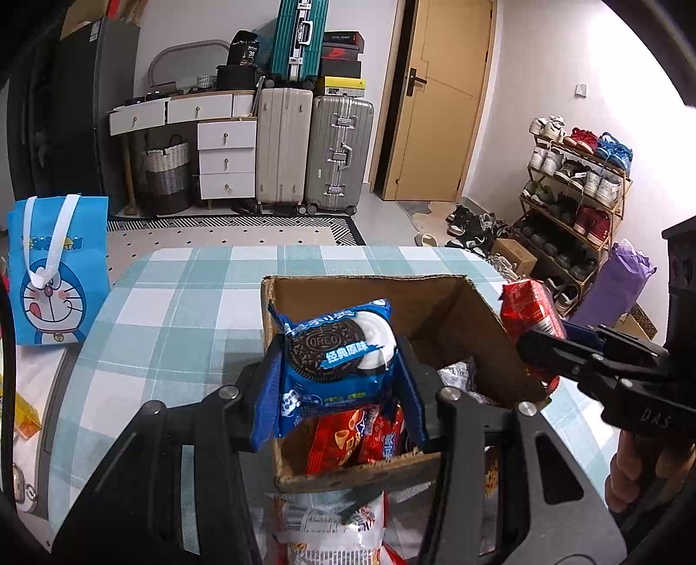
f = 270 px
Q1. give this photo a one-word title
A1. snacks

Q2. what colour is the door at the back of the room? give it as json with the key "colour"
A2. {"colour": "light brown"}

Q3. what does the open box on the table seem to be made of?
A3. it seems to be made of brown cardboard.

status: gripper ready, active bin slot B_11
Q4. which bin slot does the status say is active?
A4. the active bin slot is B_11.

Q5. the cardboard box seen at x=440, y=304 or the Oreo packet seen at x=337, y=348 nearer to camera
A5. The Oreo packet is in front.

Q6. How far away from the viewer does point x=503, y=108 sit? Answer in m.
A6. Roughly 2.1 m from the viewpoint.

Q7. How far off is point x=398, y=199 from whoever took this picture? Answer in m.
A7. 2.7 m from the camera.

